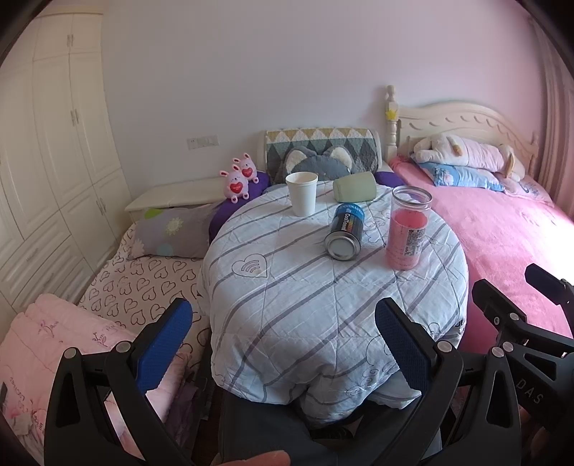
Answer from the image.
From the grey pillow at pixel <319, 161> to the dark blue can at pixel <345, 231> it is 848 mm.
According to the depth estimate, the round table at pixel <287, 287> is 346 mm from the camera.
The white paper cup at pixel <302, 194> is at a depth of 488 mm.
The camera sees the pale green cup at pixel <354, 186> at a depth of 534 mm.
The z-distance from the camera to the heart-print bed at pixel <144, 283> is 977 mm.
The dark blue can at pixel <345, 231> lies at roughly 359 mm from the camera.
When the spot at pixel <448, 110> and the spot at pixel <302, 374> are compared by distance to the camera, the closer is the spot at pixel <302, 374>.
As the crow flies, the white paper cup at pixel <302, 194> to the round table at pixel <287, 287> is 229 mm.
